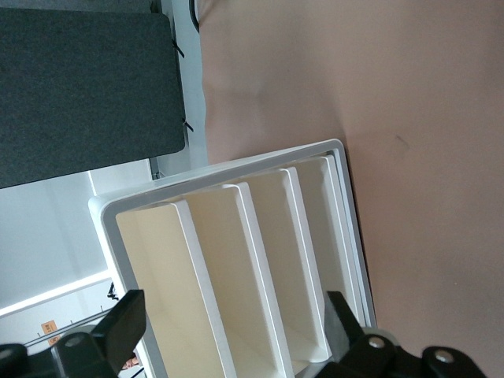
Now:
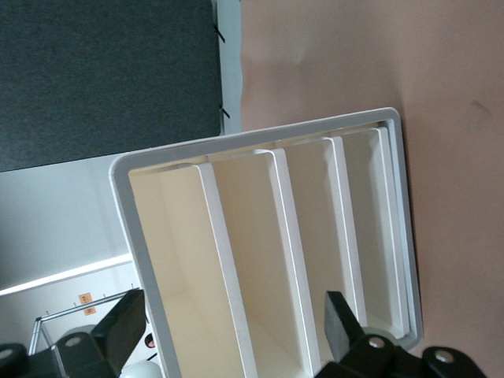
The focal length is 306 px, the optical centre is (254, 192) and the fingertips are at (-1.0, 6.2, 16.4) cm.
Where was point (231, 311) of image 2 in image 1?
[211, 325]
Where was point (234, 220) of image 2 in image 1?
[208, 245]
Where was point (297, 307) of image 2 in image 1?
[267, 316]
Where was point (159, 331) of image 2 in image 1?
[147, 344]
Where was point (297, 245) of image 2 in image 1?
[264, 262]
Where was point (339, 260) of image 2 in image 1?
[301, 271]
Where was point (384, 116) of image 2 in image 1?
[331, 146]
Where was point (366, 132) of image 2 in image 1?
[317, 160]
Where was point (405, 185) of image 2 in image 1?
[351, 202]
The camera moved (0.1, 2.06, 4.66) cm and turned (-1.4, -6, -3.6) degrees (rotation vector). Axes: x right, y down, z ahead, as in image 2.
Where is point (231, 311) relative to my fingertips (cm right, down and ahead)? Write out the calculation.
Match in image 1: (211, 325)
Lens distortion: small
With the camera's turn undone = (211, 325) rotated by (1.4, 6, 3.6) degrees = (236, 313)
Parallax in x = 236 − 231 = 5 px, too small to triangulate
Estimated depth ≈ 26.8 cm
Right of the camera = (x − centre x) × depth ÷ focal length = (231 − 254) × 26.8 ÷ 306 = -2.0 cm
Down from the camera = (y − centre y) × depth ÷ focal length = (311 − 192) × 26.8 ÷ 306 = 10.4 cm
Offset = (right, down, depth) − fingertips = (-2.0, 10.4, 26.8) − (-1.0, 6.2, 16.4) = (-1.0, 4.2, 10.4) cm
Between the fingers? no
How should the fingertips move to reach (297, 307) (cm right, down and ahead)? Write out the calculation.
Match in image 1: (267, 316)
Lens distortion: small
With the camera's turn undone = (267, 316) rotated by (1.4, 6, 3.6) degrees = (291, 310)
Parallax in x = 291 − 297 = -6 px, too small to triangulate
Estimated depth ≈ 29.7 cm
Right of the camera = (x − centre x) × depth ÷ focal length = (297 − 254) × 29.7 ÷ 306 = 4.2 cm
Down from the camera = (y − centre y) × depth ÷ focal length = (307 − 192) × 29.7 ÷ 306 = 11.2 cm
Offset = (right, down, depth) − fingertips = (4.2, 11.2, 29.7) − (-1.0, 6.2, 16.4) = (5.2, 5.0, 13.3) cm
Between the fingers? no
